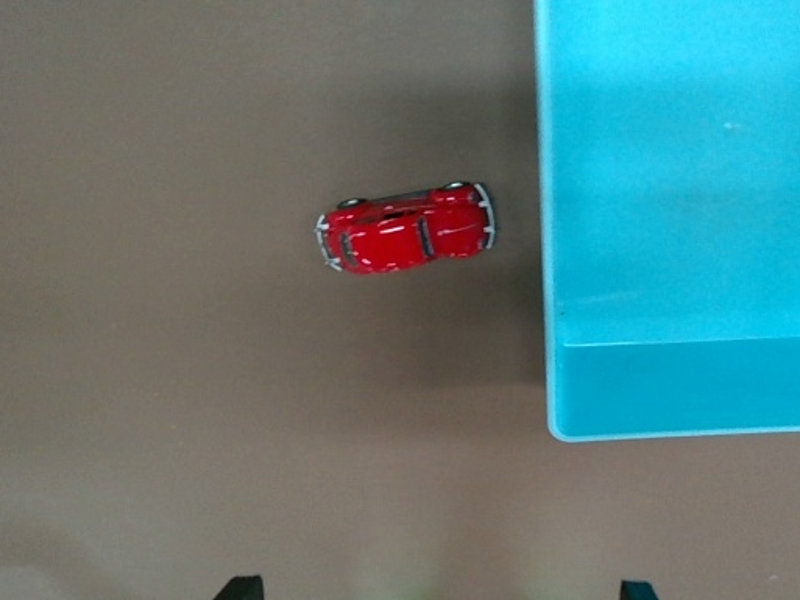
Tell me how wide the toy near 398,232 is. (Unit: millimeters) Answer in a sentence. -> The real width of the toy near 398,232 is roughly 48 millimeters.
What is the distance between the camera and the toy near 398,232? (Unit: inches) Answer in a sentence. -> The camera is separated from the toy near 398,232 by 14.9 inches.
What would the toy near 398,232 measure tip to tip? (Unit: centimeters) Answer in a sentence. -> The actual length of the toy near 398,232 is close to 11.6 centimeters.
